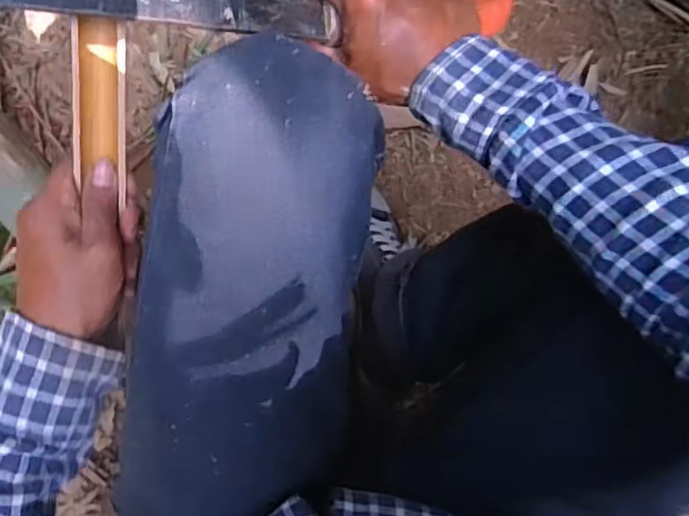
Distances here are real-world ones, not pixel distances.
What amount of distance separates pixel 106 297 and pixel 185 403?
77 millimetres

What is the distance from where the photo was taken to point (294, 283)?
34.4cm

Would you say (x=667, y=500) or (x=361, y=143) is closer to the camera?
(x=361, y=143)

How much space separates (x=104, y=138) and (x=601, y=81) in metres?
0.722

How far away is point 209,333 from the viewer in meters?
0.344

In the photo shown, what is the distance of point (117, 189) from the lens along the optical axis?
36.7 cm

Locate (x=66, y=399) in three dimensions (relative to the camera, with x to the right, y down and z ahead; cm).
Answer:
(-15.6, 7.8, 33.8)

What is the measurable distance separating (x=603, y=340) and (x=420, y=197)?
47.6 centimetres

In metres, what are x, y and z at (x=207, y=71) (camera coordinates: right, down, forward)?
(-0.077, -0.104, 0.331)

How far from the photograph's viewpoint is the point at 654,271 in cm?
32.1

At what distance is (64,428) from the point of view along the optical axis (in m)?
0.341

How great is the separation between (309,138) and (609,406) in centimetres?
25.9

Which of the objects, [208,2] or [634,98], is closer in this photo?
[208,2]

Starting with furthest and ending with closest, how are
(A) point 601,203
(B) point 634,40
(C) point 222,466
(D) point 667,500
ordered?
(B) point 634,40
(D) point 667,500
(C) point 222,466
(A) point 601,203

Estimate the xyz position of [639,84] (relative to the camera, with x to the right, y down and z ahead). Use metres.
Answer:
(0.385, -0.234, 0.849)

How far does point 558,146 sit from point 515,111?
3.0 cm

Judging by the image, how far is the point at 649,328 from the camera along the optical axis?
336 mm

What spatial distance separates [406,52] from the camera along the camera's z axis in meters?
0.369

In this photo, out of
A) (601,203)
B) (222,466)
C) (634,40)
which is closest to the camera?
(601,203)

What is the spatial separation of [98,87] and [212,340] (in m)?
0.164

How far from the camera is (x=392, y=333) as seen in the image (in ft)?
2.157

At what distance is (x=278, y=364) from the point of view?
362 mm

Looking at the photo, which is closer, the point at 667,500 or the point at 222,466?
the point at 222,466
